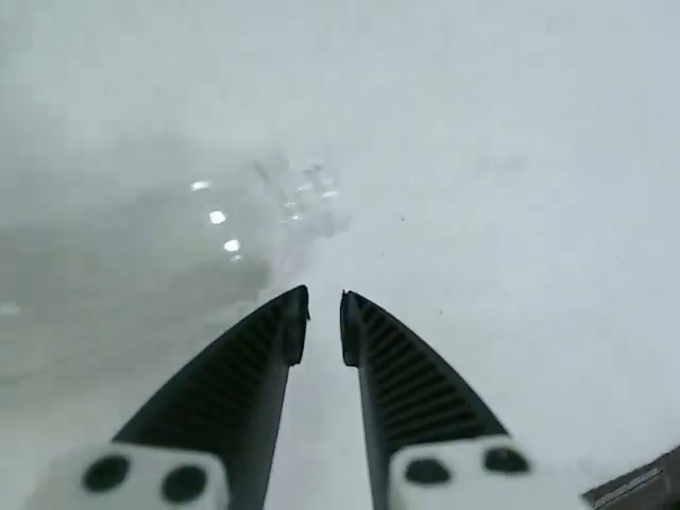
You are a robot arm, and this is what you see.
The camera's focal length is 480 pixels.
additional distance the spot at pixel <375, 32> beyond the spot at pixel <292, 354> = 1.0 inches
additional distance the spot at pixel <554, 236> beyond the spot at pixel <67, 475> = 4.4 inches
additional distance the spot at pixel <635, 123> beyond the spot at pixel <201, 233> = 1.1 inches
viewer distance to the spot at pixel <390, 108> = 6.2 inches
